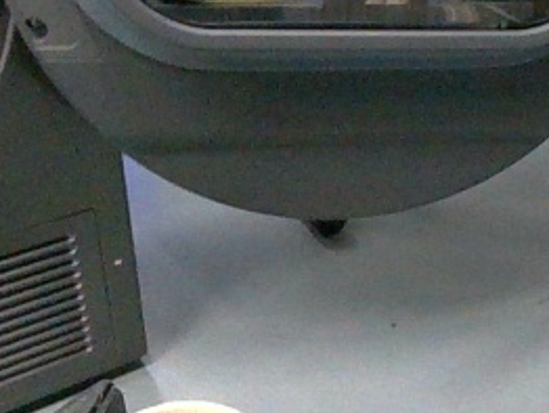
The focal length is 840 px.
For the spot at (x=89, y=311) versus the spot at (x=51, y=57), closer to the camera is the spot at (x=51, y=57).
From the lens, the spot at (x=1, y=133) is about 722 millimetres away.
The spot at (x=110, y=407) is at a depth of 99 millimetres.
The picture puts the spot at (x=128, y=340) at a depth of 853 millimetres.
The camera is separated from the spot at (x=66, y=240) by 795 millimetres.
